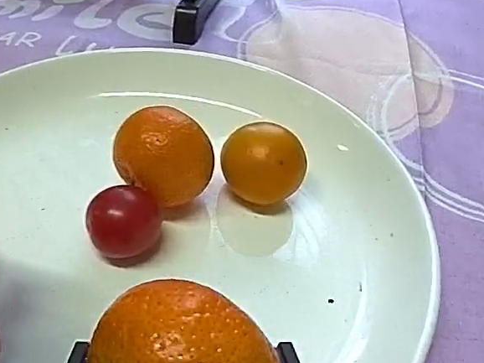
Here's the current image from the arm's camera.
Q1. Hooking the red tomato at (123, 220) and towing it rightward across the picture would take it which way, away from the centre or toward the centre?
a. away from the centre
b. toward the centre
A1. b. toward the centre

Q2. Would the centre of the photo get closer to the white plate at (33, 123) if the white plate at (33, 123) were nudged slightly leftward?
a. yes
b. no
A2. b. no

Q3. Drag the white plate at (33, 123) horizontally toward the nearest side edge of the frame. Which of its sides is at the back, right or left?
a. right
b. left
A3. a. right

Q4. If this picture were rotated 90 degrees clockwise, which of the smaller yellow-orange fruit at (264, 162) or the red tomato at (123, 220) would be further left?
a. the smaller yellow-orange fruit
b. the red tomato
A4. b. the red tomato

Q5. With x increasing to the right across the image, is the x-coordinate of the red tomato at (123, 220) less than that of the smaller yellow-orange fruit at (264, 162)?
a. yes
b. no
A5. a. yes

